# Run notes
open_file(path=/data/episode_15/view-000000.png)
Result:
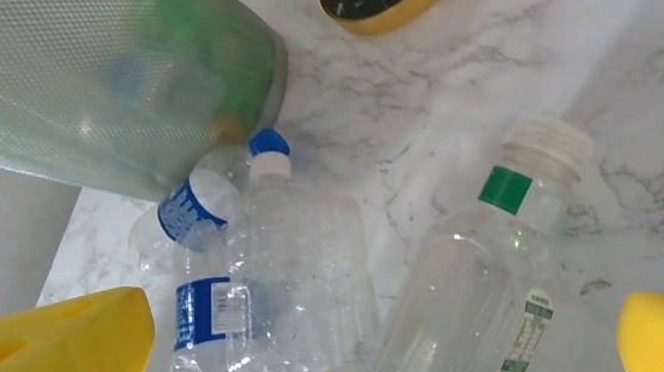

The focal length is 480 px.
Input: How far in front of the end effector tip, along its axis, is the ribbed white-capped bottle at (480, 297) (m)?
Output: 0.084
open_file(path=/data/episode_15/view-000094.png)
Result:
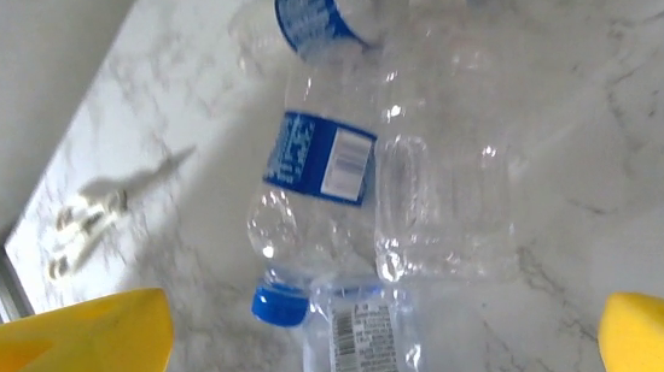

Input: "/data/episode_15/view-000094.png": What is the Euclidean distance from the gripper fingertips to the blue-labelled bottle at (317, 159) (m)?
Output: 0.154
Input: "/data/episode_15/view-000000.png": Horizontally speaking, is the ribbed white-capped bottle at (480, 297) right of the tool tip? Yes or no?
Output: Yes.
